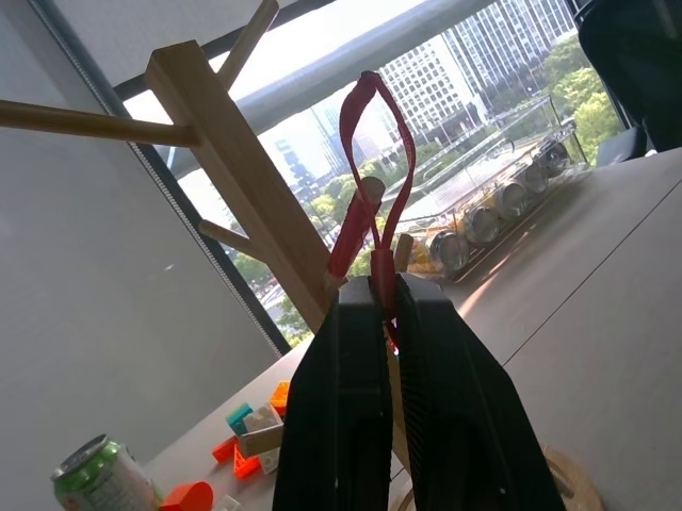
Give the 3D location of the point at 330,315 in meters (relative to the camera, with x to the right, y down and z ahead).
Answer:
(-0.002, 0.011, 0.079)

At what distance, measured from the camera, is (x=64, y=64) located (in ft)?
2.522

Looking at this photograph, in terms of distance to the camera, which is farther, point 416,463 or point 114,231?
point 114,231

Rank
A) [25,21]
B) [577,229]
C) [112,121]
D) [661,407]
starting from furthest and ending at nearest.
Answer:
[25,21], [577,229], [661,407], [112,121]

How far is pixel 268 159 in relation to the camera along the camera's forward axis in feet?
0.569

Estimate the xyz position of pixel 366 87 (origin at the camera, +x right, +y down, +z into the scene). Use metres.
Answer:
(0.006, -0.039, 0.099)

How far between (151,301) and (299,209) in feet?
2.319

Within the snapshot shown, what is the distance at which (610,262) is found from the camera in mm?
397

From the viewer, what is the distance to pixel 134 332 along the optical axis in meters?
0.771

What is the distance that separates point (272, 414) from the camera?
0.432 metres

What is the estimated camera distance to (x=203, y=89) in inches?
6.59

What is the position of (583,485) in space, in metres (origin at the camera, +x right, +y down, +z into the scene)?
(0.121, 0.116, 0.211)

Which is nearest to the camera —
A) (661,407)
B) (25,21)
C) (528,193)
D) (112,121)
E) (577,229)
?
(112,121)

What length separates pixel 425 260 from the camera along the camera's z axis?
56.5cm

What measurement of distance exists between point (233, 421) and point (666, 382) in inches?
16.55

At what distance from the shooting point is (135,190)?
799mm

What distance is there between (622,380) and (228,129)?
10.95 inches

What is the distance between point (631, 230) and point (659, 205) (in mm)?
46

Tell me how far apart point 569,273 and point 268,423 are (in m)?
0.339

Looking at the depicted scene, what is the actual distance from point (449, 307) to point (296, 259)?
0.329 ft

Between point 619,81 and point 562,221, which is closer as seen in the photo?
point 562,221

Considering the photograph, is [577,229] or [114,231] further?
[114,231]

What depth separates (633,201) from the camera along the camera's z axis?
47.7cm
